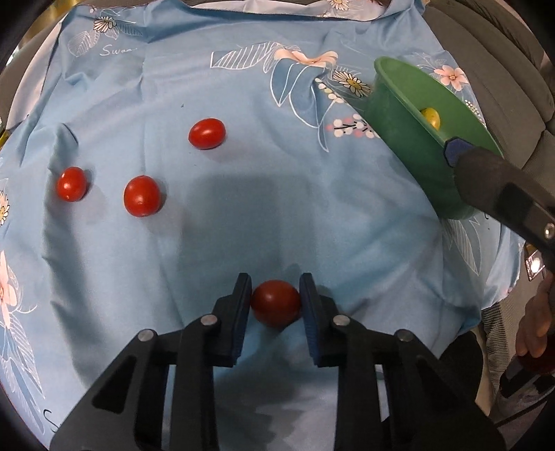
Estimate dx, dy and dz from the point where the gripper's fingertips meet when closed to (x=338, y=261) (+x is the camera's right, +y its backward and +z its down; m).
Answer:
(0.039, -0.005, -0.012)

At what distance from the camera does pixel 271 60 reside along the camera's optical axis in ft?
0.655

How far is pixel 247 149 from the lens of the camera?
0.553 feet

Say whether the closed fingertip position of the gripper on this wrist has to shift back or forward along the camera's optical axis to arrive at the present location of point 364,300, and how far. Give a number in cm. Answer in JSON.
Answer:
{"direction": "back", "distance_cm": 2.3}

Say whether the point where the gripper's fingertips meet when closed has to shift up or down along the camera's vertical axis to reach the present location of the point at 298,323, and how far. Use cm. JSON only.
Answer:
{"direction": "down", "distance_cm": 2.0}

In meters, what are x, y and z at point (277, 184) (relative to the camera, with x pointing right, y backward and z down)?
(-0.001, -0.159, -0.032)

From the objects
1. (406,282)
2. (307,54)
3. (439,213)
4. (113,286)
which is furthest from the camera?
(307,54)

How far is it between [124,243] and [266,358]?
0.406ft

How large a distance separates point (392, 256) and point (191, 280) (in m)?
0.129

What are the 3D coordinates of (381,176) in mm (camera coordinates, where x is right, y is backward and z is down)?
(78, -145, -38)

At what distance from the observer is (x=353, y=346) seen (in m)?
0.062

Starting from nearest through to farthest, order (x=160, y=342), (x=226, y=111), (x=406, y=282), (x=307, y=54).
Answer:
(x=160, y=342), (x=406, y=282), (x=226, y=111), (x=307, y=54)

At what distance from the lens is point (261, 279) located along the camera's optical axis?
131mm

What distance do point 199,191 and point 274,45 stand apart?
0.221m

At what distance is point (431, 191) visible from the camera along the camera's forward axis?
13.8 cm

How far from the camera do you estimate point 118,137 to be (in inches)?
6.13

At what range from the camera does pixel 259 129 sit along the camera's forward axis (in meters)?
0.179

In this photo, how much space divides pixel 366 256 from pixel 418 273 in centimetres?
5.4

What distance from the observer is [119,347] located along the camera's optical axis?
0.313 ft

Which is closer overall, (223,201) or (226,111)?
(223,201)

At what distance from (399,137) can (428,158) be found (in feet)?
0.094

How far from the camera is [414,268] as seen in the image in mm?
129

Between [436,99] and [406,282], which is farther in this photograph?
[436,99]

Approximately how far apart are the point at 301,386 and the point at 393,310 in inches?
3.23

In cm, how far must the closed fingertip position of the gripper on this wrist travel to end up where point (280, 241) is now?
2.8

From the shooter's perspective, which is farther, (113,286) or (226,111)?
(226,111)

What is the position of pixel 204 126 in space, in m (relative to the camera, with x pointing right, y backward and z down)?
(-0.058, -0.148, -0.079)
